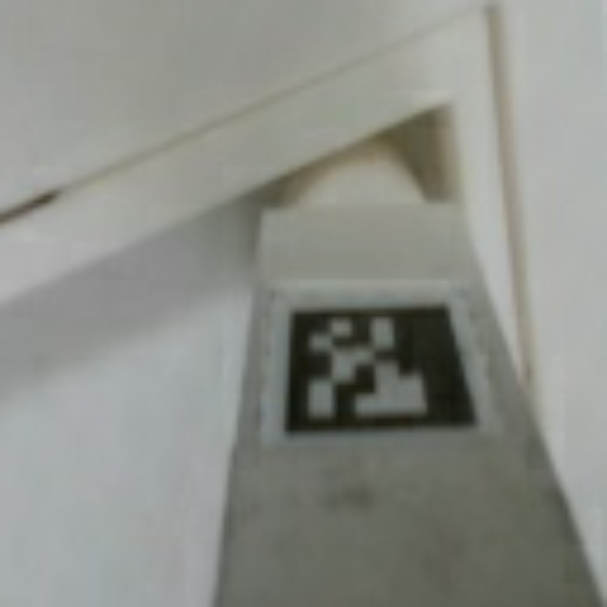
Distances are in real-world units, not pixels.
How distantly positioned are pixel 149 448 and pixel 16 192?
0.047 meters

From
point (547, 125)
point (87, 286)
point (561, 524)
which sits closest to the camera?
point (561, 524)

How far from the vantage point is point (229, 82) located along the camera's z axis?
0.385ft

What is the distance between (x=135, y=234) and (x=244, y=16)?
0.027 meters

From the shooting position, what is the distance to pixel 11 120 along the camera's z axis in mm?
118

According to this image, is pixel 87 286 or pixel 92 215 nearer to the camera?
pixel 92 215

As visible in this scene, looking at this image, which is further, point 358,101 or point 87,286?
point 87,286

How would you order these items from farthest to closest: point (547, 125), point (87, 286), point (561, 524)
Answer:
1. point (87, 286)
2. point (547, 125)
3. point (561, 524)

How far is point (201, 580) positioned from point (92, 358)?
0.115 ft

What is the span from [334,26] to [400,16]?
0.010 metres

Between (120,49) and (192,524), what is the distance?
0.210 ft

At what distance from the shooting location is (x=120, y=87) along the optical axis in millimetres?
117

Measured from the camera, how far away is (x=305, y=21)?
0.116 meters

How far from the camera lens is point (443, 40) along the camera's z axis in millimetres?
117

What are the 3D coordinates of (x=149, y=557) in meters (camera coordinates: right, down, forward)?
(-0.032, 0.030, 0.160)

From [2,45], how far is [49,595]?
0.072 meters

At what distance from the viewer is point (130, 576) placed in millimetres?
160

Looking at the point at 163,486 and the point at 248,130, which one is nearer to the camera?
the point at 248,130

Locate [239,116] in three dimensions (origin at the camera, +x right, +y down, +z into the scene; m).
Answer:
(-0.010, -0.017, 0.119)

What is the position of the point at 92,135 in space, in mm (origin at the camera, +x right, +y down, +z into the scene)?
(-33, -15, 119)

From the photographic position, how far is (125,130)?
0.389ft

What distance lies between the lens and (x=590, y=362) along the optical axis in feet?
0.409

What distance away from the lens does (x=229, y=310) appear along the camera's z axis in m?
0.152
